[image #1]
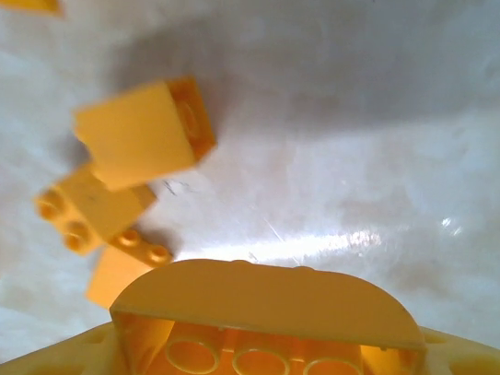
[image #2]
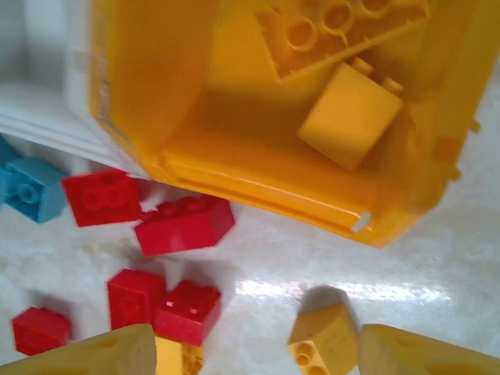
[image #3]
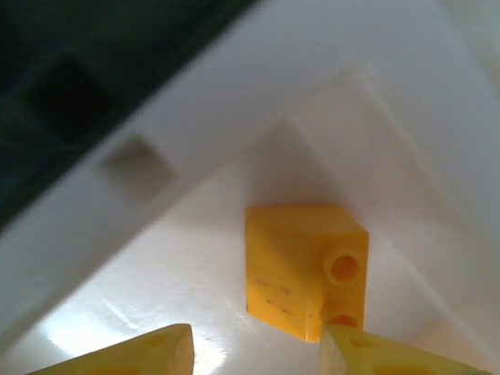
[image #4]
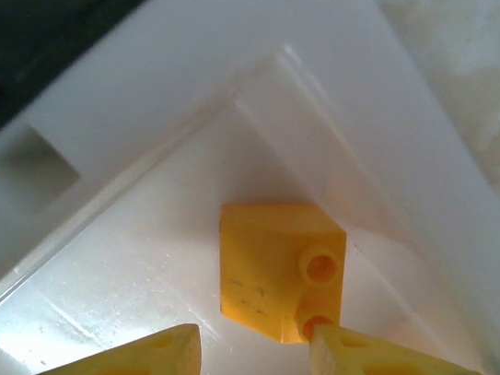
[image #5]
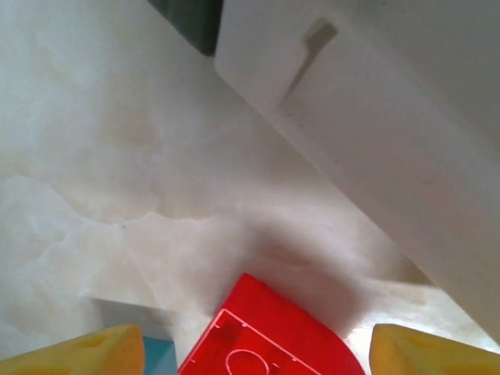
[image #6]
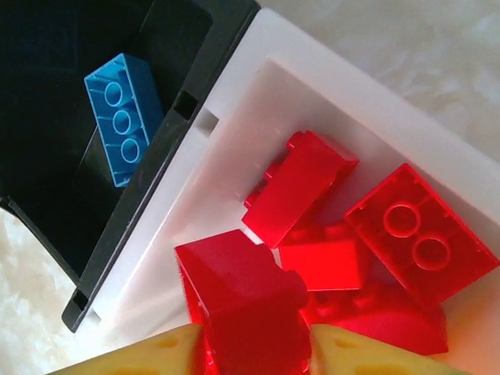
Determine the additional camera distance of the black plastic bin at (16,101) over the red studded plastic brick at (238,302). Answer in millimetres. 105
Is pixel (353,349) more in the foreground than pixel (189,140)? Yes
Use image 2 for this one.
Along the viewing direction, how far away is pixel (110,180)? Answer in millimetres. 211
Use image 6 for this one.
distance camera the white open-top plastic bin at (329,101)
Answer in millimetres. 94
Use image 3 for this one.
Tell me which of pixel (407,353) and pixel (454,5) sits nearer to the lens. pixel (407,353)
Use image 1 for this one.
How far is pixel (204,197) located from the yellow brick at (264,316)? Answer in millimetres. 103
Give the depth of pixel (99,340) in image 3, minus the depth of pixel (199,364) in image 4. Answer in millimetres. 36
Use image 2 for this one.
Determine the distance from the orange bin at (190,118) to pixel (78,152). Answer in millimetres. 64
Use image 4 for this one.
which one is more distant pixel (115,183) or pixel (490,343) pixel (490,343)
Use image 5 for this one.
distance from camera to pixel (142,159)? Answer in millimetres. 117
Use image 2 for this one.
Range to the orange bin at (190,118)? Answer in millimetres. 190
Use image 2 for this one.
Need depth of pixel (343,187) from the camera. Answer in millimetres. 159
